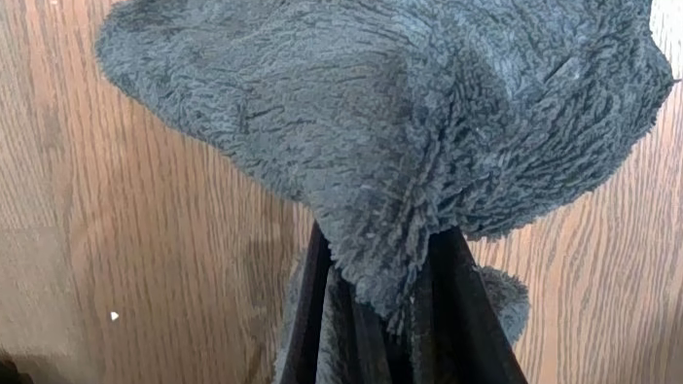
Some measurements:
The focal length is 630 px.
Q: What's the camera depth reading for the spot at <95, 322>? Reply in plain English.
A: The depth at the spot at <95, 322> is 51.6 centimetres.
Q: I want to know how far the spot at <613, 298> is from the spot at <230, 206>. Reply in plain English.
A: Going straight from the spot at <613, 298> to the spot at <230, 206> covers 32.5 centimetres.
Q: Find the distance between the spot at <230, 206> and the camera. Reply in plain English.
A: The distance between the lens and the spot at <230, 206> is 48.7 centimetres.
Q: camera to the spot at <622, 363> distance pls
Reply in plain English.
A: In camera coordinates, the spot at <622, 363> has a depth of 53.5 centimetres.
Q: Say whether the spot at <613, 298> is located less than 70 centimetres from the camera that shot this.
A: Yes
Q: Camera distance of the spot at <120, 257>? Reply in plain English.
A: From the lens, the spot at <120, 257> is about 49.9 centimetres away.
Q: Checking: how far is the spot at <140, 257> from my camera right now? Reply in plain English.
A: The range from the camera to the spot at <140, 257> is 49.9 centimetres.
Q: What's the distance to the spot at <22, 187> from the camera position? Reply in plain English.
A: The camera's distance to the spot at <22, 187> comes out to 48.1 centimetres.
